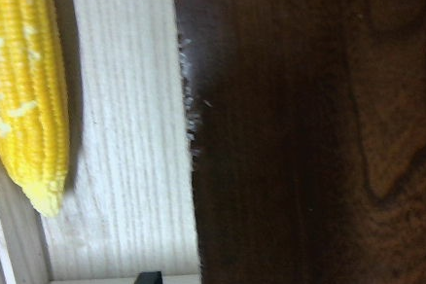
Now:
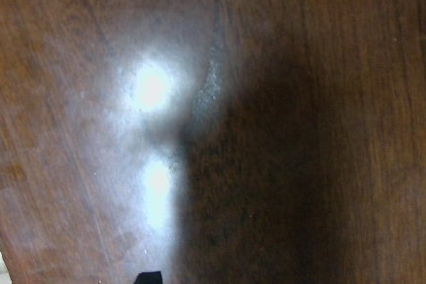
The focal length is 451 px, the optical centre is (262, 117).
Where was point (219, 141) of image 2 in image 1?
[425, 191]
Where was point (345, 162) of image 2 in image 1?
out of view
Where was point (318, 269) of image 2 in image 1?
out of view
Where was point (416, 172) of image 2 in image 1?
out of view
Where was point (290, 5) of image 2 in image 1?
out of view
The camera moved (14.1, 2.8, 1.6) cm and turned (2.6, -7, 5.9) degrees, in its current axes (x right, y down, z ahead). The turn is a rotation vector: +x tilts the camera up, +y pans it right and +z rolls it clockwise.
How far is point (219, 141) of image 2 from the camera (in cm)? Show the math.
Match in image 1: (425, 191)
Lens distortion: small
Corrected for the turn = (425, 191) rotated by (-2.6, 7, -5.9) degrees = (501, 196)
Parallax in x = 501 - 219 = 282 px
Pixels from centre = 501 - 262 = 239 px
Depth = (focal length * move right - pixels from centre * move ahead) / parallax = (451 * 14.1 - 239 * 1.6) / 282 = (6359.1 - 382.4) / 282 = 5976.7 / 282 = 21.2 cm
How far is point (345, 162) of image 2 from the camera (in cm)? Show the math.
Match in image 1: out of view, so can't triangulate
Estimated depth: about 21.3 cm
